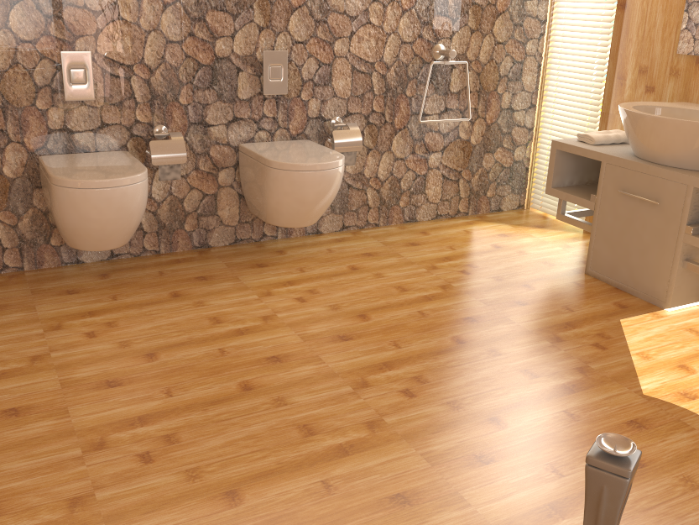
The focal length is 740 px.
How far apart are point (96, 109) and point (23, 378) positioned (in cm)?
128

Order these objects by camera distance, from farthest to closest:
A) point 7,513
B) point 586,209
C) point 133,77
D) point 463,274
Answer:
point 586,209 > point 463,274 > point 133,77 > point 7,513

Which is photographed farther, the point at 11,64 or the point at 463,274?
the point at 463,274

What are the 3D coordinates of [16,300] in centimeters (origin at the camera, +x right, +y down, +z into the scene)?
(-133, 15, 296)

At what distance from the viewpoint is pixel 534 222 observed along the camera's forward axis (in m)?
4.26

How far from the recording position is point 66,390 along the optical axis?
233 cm

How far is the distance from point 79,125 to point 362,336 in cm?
152

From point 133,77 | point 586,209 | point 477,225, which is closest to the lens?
point 133,77

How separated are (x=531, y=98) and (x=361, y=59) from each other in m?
1.14

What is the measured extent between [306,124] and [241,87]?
0.38 meters

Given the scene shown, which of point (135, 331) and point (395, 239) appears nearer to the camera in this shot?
point (135, 331)

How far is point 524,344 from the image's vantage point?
275 centimetres

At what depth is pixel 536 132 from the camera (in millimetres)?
4344

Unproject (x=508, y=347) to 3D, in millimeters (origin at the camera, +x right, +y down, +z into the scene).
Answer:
(583, 310, 2722)

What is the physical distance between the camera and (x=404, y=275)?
11.1 feet

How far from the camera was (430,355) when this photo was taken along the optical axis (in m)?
2.64

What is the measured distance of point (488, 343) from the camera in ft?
9.00

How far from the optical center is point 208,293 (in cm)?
310

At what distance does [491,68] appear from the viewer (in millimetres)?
4052

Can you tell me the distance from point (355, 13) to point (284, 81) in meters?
0.49

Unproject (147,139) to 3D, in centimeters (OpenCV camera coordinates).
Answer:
(-90, -55, 330)

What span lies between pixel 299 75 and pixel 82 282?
4.53 feet

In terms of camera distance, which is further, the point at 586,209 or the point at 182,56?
the point at 586,209
